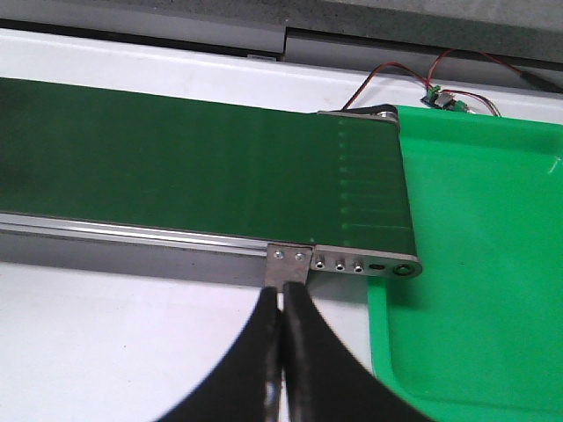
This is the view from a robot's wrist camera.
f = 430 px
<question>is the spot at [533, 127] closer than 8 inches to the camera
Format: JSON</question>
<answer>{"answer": false}</answer>
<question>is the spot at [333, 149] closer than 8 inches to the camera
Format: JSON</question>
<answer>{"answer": false}</answer>
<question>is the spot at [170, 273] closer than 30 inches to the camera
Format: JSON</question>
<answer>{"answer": true}</answer>
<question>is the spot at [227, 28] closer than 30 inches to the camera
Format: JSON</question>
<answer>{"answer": true}</answer>
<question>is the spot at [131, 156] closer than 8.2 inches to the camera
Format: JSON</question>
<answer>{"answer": false}</answer>
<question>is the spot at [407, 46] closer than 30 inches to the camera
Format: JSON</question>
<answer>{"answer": true}</answer>
